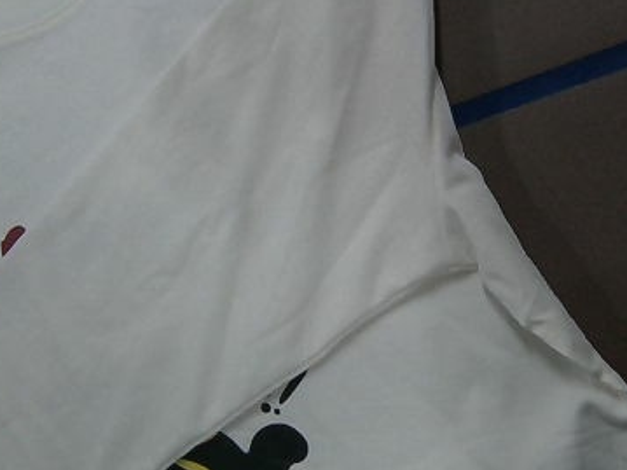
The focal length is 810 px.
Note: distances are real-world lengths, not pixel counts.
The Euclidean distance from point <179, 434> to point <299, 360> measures eight centimetres.
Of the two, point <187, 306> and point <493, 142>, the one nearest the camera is point <493, 142>.
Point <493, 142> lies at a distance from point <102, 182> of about twenty centimetres.
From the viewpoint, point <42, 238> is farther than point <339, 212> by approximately seven centimetres.
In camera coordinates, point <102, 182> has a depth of forty-one centimetres.
